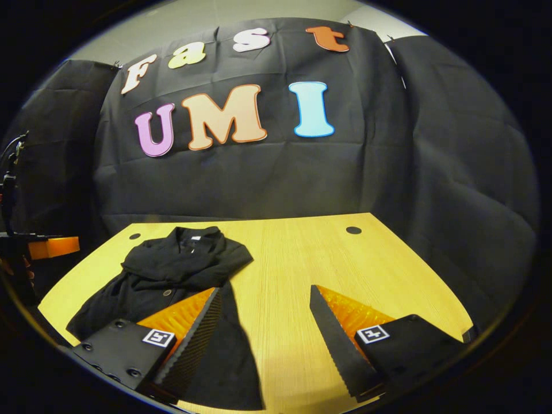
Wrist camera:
The desk seen at (300, 258) sits 483 millimetres from the camera.
When point (365, 209) and point (247, 282) are compared by camera distance, the farther is point (365, 209).
Seen from the camera, point (292, 228) lies at a depth of 670 millimetres.
The z-distance from the camera to point (140, 196) is 920 millimetres.
Looking through the camera, point (196, 113) is about 742 millimetres away.
The camera is separated from point (188, 227) by 731 millimetres.
